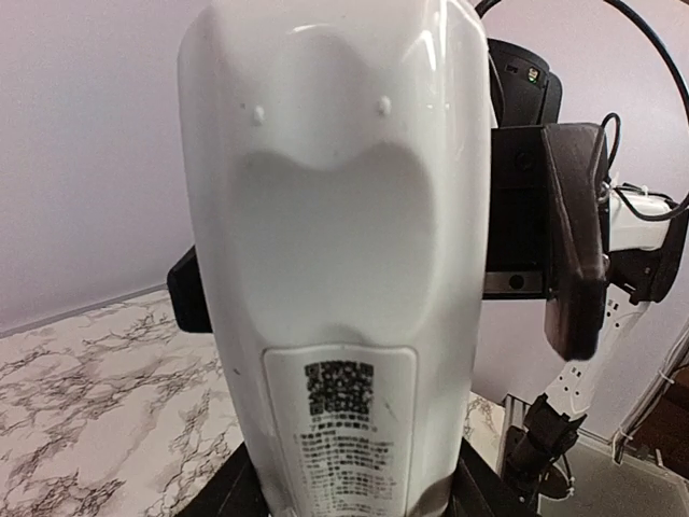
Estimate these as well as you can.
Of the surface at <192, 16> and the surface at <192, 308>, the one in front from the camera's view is the surface at <192, 308>.
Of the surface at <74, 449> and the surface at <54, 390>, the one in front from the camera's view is the surface at <74, 449>.
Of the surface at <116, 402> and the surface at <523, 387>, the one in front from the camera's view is the surface at <116, 402>.
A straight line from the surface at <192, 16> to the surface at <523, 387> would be 97.5cm long.
